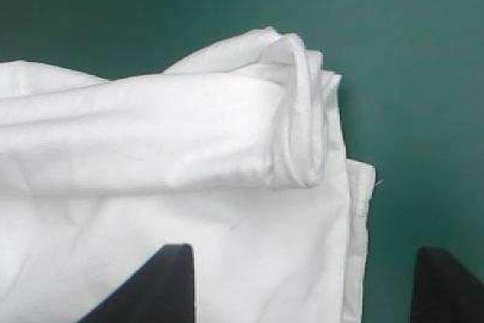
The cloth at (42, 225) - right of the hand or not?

No.

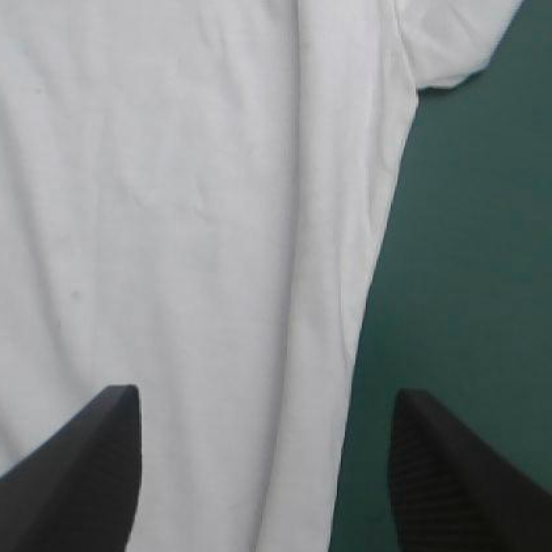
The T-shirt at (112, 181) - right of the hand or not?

No.

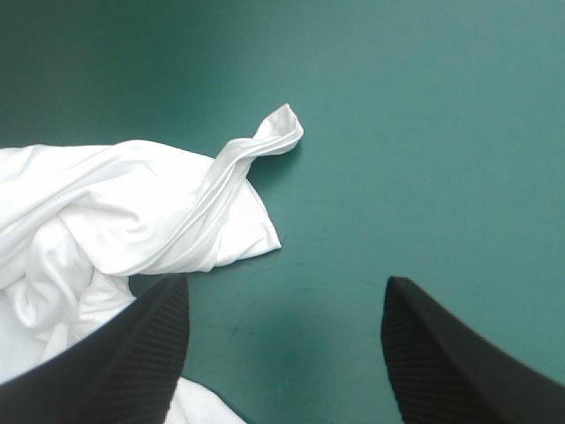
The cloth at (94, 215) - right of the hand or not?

No.

